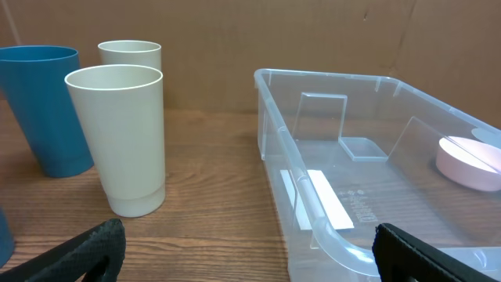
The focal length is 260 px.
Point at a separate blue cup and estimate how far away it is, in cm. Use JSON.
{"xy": [35, 66], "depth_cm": 27.8}
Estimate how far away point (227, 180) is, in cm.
38.9
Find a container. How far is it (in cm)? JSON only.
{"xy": [354, 128], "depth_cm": 51.4}
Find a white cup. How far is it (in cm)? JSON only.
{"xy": [115, 90], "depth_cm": 22.3}
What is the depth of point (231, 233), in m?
0.303
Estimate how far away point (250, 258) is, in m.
0.275
